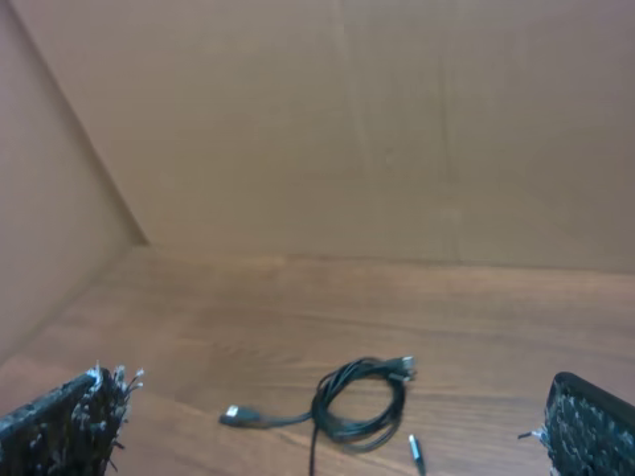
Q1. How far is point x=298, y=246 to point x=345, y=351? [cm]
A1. It's about 30.8 centimetres.

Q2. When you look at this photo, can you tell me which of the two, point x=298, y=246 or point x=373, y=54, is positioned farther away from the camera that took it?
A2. Point x=298, y=246, by depth.

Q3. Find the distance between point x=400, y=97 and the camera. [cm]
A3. Looks like 64.1 centimetres.

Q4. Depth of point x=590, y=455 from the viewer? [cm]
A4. Roughly 7.7 centimetres.

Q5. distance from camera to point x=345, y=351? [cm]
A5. Roughly 69.4 centimetres.

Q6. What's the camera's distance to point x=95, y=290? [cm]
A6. The camera is 107.4 centimetres from point x=95, y=290.

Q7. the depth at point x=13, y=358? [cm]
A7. The camera is 93.5 centimetres from point x=13, y=358.

